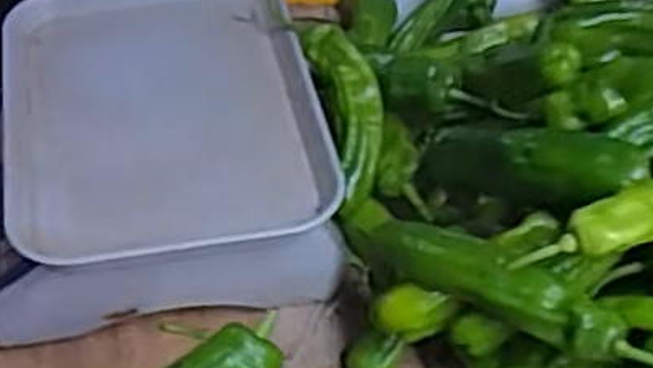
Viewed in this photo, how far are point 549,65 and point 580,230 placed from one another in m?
0.146

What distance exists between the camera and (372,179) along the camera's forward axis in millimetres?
692

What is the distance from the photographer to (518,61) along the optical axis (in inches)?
26.30

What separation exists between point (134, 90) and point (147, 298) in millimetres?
165

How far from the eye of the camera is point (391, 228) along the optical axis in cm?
61.5

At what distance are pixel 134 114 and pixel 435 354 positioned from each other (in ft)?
0.886

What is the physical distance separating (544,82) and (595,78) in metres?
0.030

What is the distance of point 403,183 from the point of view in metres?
0.696

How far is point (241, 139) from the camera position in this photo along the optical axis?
681 mm

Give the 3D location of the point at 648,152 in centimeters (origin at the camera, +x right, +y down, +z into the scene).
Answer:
(18.6, -1.8, 60.8)

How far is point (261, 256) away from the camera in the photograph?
625 millimetres

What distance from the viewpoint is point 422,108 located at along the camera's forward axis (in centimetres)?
73.5

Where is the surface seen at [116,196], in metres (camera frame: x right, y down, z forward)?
(-0.143, 0.008, 0.650)

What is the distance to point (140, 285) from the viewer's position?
627mm

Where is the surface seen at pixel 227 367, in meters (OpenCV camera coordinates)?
(-0.044, 0.081, 0.425)

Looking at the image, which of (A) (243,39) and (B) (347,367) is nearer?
(B) (347,367)

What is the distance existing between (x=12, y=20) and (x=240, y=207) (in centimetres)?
26.6

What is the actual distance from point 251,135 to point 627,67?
24.1 cm

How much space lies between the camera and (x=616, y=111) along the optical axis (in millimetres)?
623

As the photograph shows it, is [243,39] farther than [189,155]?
Yes
